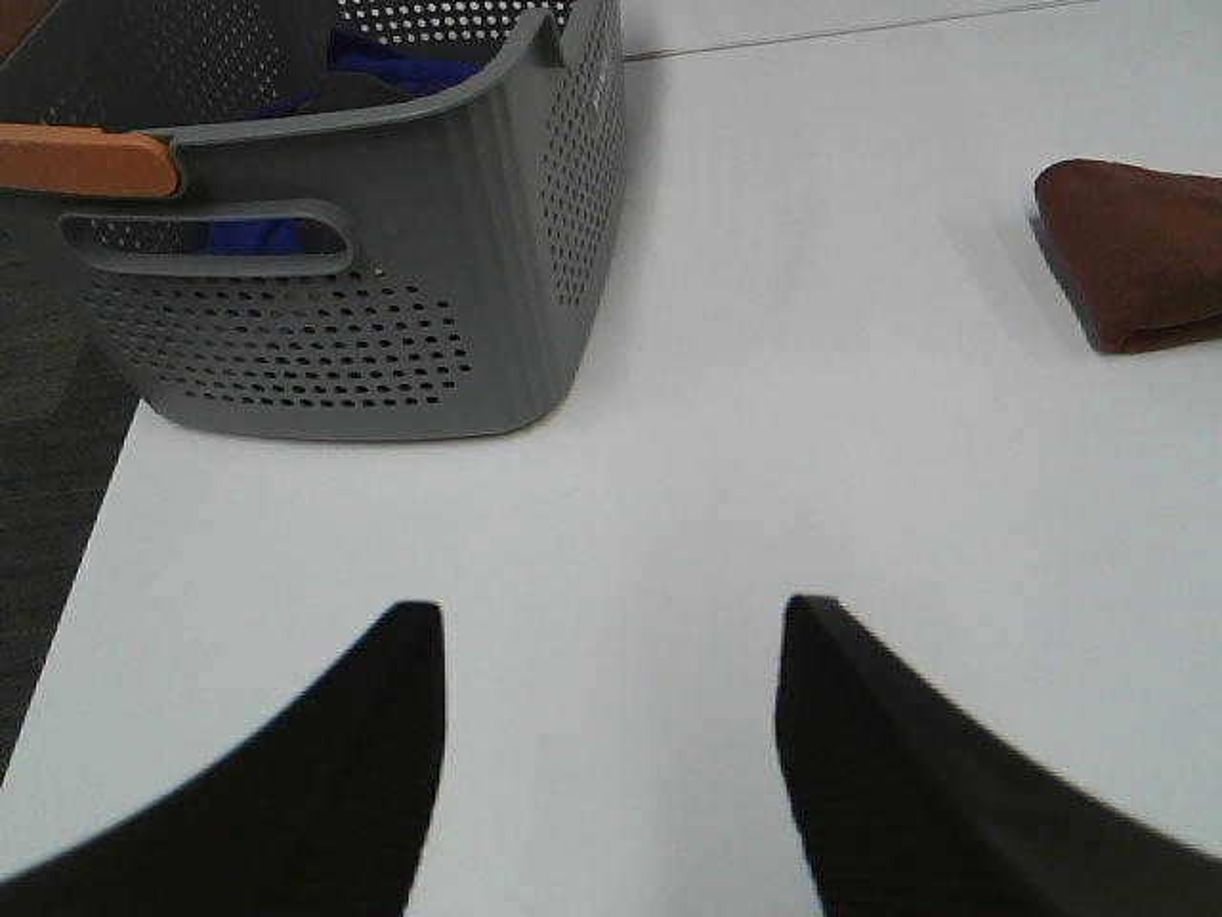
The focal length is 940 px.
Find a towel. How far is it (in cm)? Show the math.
Location: (1140, 251)
Endpoints: (1125, 165), (1125, 352)
Apparent span = 352 - 165 = 187 px
Actual span: about 9.7 cm
Depth = focal length * actual span / apparent span = 940 * 9.7 / 187 = 48.8 cm
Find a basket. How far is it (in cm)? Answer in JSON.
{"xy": [342, 289], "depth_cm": 38.9}
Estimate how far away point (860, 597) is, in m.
0.397
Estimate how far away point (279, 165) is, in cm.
34.0
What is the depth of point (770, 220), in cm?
56.1
